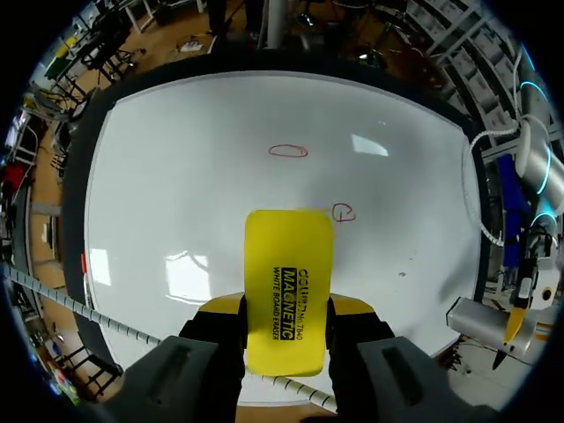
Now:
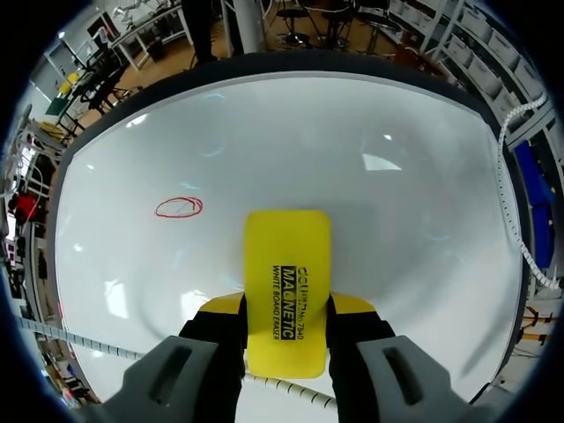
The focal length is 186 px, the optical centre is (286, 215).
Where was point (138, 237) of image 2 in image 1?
[250, 167]
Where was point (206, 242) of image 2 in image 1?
[310, 173]
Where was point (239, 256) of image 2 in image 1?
[329, 182]
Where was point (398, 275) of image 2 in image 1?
[399, 204]
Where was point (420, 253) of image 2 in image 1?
[409, 196]
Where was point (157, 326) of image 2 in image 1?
hidden
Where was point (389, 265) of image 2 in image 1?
[395, 198]
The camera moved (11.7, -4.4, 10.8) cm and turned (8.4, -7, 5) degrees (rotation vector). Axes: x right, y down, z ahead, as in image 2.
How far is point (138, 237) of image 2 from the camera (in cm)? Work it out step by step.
Same point in image 1: (250, 167)
Lens distortion: too large to triangulate
Estimated depth ≈ 13.2 cm
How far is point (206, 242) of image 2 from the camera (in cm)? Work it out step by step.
Same point in image 1: (310, 173)
Lens distortion: too large to triangulate
Estimated depth ≈ 13.0 cm
